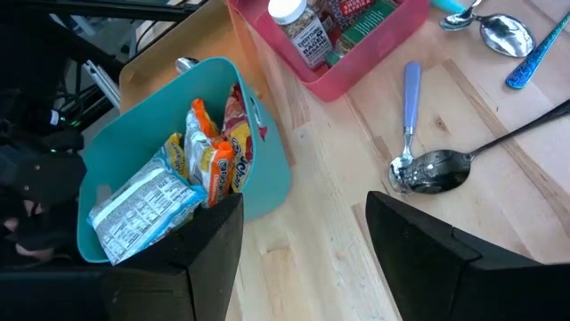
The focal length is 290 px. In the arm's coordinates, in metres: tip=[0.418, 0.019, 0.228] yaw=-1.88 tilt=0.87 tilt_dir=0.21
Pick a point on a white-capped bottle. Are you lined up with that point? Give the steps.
White-capped bottle: pixel (298, 26)
Where the gripper would land, going straight down: (410, 248)
Offset right in the image: about -0.072 m
Offset up in the image: about 0.246 m
Image right, in the arm's axes = (cos(yaw), sin(yaw)) = (cos(-1.88), sin(-1.88)) = (-0.304, -0.953)
Image up, in the arm's axes = (-sin(yaw), cos(yaw)) = (0.953, -0.304)
Move = offset right * image right + offset up * image up = -0.072 * (-0.304, -0.953) + 0.246 * (0.953, -0.304) = (0.256, -0.006) m
Goal = tip + move = (0.418, 0.019) + (0.256, -0.006) = (0.674, 0.013) m
Length of the move = sqrt(0.256^2 + (-0.006)^2) = 0.256 m
Lined up (within 0.02 m)? 0.256 >= 0.02, so no
